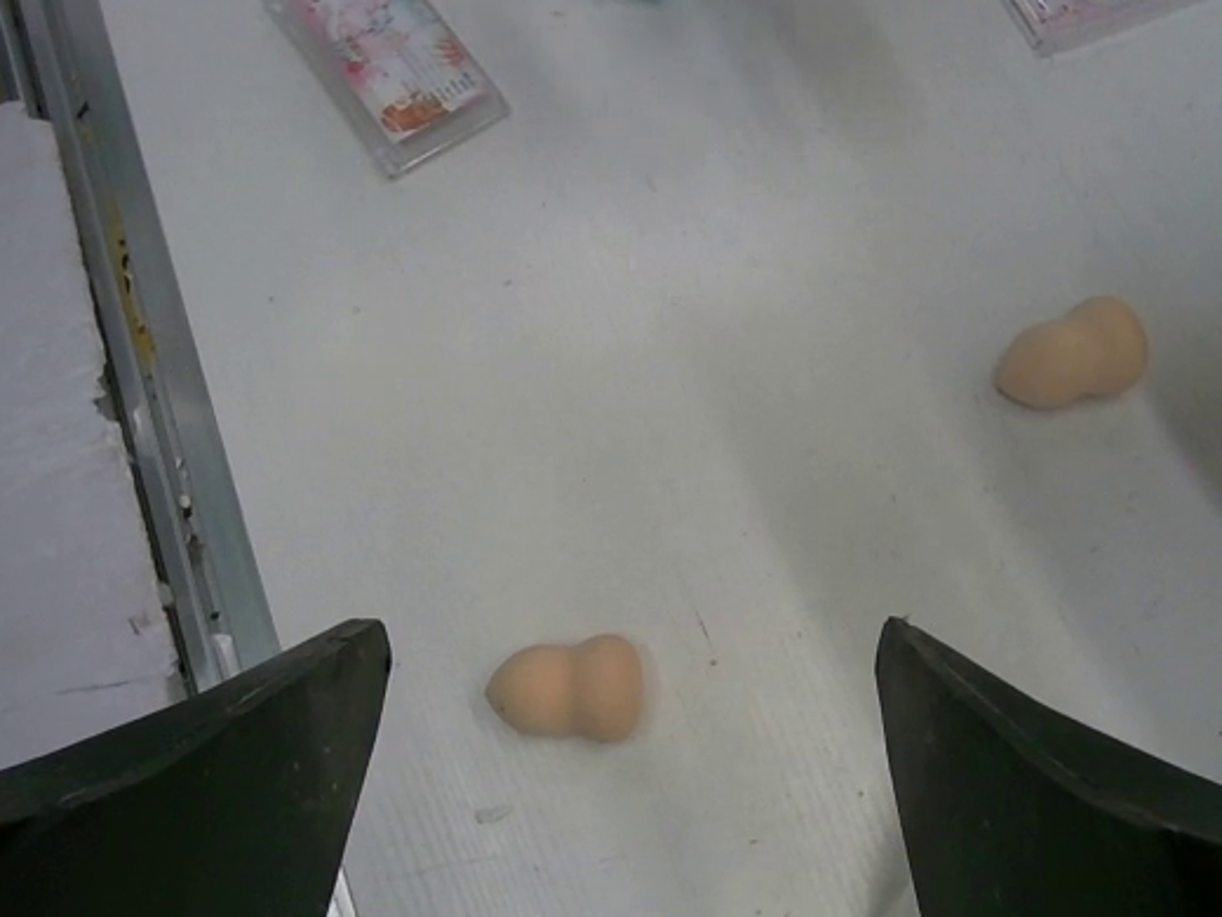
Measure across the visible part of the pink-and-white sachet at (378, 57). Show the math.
Actual size ~ 6.2 cm
Opposite edges: (328, 93), (439, 14)
Size in pixels = sqrt((439 - 328)**2 + (93 - 14)**2) = 136 px
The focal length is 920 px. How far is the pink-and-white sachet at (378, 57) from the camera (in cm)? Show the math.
Distance from the camera = focal length * actual size / size in pixels = 920 * 6.2 / 136 = 41.9 cm
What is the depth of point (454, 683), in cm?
35.2
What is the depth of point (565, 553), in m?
0.364
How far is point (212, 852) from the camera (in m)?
0.095
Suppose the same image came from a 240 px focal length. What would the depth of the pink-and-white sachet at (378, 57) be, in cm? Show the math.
Distance from the camera = focal length * actual size / size in pixels = 240 * 6.2 / 136 = 10.9 cm
